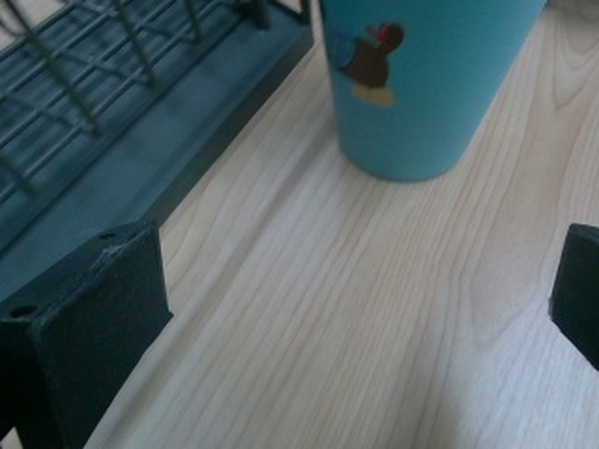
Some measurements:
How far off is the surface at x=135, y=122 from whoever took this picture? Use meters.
approximately 0.177 meters
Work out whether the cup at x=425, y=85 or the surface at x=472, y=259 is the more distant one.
the surface at x=472, y=259
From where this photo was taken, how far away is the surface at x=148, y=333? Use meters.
approximately 0.082 meters
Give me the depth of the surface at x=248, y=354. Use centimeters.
approximately 14.3 centimeters
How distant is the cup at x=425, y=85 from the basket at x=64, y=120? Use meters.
approximately 0.146 meters
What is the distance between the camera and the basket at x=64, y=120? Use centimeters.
approximately 17.4 centimeters
